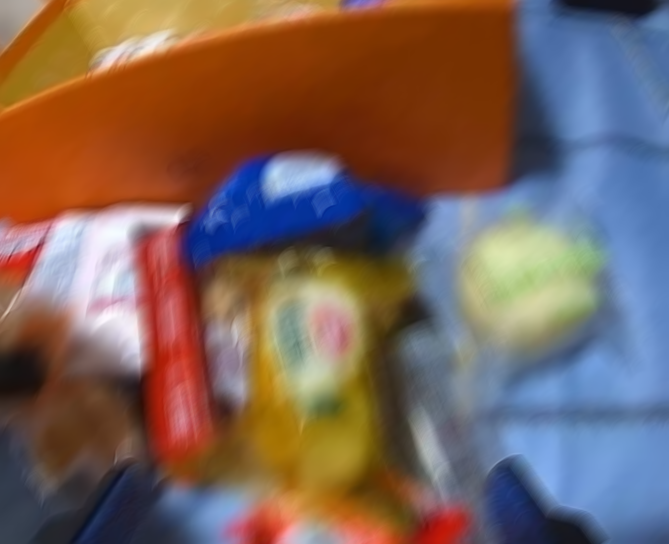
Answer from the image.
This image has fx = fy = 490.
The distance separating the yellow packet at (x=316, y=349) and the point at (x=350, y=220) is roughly 0.055 m.
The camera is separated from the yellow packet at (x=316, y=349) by 0.144 m.
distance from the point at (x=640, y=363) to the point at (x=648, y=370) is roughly 0.005 m
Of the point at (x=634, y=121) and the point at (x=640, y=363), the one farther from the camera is the point at (x=634, y=121).
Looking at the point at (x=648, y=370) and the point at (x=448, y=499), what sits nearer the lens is the point at (x=448, y=499).
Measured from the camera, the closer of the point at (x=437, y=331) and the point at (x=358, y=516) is the point at (x=358, y=516).
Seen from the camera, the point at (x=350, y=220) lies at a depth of 0.178 m.
